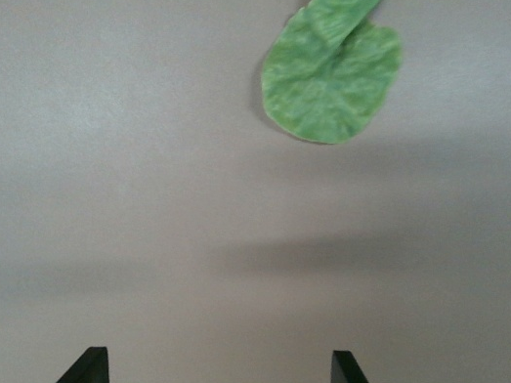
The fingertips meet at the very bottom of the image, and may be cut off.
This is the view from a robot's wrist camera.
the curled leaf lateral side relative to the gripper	right
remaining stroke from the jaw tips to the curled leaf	6.3 inches
